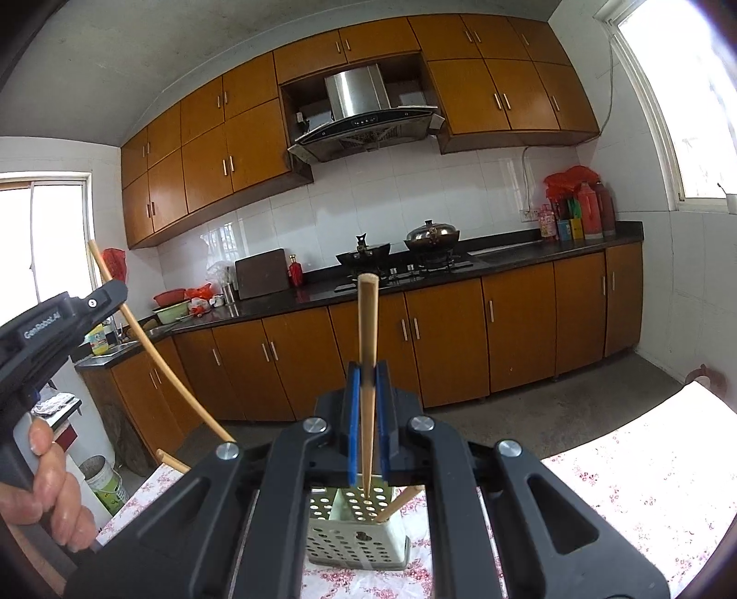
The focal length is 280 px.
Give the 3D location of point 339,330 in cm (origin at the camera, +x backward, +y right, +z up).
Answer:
(-141.3, -13.9, -14.9)

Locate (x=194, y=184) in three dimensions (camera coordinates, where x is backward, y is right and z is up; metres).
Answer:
(-1.533, -1.164, 0.787)

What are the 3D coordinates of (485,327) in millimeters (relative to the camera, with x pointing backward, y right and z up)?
(-1329, 592, -133)

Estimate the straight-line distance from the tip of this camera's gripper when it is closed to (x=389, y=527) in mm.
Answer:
182

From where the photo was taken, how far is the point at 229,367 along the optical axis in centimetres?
155.6

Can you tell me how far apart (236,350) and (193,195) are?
42.72 inches

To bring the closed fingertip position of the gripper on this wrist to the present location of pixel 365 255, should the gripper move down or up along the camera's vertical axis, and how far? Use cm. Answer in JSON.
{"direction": "up", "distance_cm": 26.9}

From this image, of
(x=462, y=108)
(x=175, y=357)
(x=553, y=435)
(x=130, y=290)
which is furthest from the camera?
(x=130, y=290)

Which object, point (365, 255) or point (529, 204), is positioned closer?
point (365, 255)

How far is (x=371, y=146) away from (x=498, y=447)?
6.158 ft

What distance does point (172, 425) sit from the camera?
138.2 cm

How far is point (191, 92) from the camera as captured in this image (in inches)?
53.73

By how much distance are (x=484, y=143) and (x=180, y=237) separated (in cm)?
248.9

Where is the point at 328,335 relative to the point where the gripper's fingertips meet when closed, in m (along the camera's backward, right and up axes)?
(-1.296, -0.198, -0.138)

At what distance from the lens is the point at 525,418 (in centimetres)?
120.1

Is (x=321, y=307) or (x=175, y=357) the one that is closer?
(x=321, y=307)

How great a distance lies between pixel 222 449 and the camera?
0.064m

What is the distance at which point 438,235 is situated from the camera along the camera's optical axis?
4.702 feet

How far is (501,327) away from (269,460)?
4.741 feet

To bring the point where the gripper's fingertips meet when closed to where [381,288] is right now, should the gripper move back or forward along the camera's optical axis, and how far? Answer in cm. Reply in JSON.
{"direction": "forward", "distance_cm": 121.9}

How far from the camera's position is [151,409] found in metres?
1.248

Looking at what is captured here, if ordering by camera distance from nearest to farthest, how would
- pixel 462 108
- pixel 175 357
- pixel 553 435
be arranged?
pixel 553 435 → pixel 462 108 → pixel 175 357

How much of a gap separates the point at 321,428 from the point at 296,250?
1.966m

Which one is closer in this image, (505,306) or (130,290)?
(505,306)

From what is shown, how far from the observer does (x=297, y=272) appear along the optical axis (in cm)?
188.6

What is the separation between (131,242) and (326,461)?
2.601m

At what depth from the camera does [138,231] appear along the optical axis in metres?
1.673
